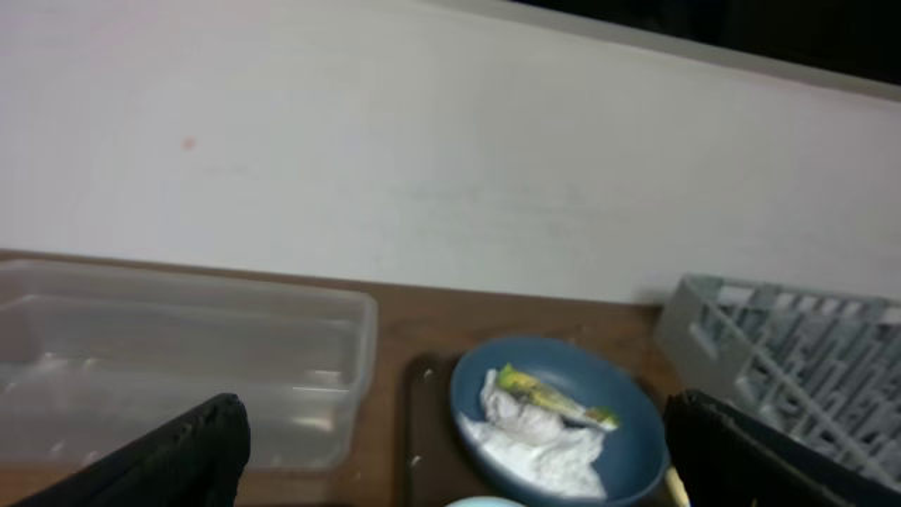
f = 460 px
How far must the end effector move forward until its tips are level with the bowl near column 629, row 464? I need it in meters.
0.217 m
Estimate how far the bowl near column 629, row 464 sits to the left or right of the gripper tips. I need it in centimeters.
Right by 16.0 cm
